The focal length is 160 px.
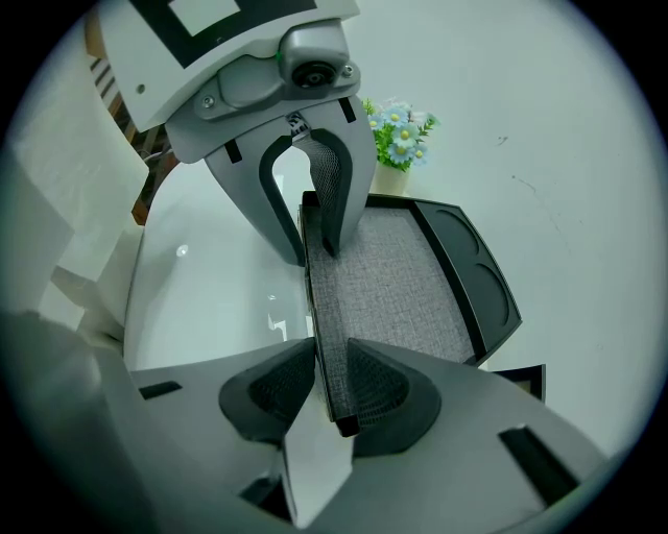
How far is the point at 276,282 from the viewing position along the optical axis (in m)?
0.179

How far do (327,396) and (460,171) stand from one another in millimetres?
396

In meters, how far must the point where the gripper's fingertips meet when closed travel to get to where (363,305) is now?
0.041

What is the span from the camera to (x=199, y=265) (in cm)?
17.0

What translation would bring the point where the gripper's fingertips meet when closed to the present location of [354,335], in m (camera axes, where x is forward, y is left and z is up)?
(0.005, -0.021, 0.000)

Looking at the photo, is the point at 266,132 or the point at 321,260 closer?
the point at 266,132

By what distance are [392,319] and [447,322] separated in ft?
0.200

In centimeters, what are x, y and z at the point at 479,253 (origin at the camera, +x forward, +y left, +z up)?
(16.8, -19.5, 1.5)

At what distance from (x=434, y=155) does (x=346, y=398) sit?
1.478 feet

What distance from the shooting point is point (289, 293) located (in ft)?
0.573

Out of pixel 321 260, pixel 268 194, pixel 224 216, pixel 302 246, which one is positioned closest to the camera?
pixel 268 194

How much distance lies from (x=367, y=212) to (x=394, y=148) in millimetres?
111

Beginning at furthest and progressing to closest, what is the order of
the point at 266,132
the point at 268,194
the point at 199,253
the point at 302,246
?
the point at 199,253
the point at 302,246
the point at 268,194
the point at 266,132

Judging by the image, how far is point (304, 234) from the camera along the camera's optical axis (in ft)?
0.493

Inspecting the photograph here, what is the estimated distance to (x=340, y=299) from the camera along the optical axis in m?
0.124

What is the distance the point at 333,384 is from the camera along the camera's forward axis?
92 mm

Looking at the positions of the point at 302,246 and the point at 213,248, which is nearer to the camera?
the point at 302,246

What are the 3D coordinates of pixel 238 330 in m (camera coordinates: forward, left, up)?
(0.145, 0.102, -0.070)

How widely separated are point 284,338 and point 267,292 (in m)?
0.055

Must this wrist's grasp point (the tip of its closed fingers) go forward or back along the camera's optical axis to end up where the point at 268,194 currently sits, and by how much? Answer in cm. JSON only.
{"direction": "back", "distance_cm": 2.0}

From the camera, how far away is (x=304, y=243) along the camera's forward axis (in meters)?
0.143

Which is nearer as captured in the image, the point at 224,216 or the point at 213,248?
the point at 213,248

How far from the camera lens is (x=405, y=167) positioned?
220 mm

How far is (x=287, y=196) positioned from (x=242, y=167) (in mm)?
210

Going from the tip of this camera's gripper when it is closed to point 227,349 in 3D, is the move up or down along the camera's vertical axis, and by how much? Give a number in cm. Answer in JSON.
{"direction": "down", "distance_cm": 3.5}

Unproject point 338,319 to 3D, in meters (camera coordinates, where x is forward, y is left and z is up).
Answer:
(0.116, -0.003, -0.042)

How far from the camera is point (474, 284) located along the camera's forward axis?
5.58 inches
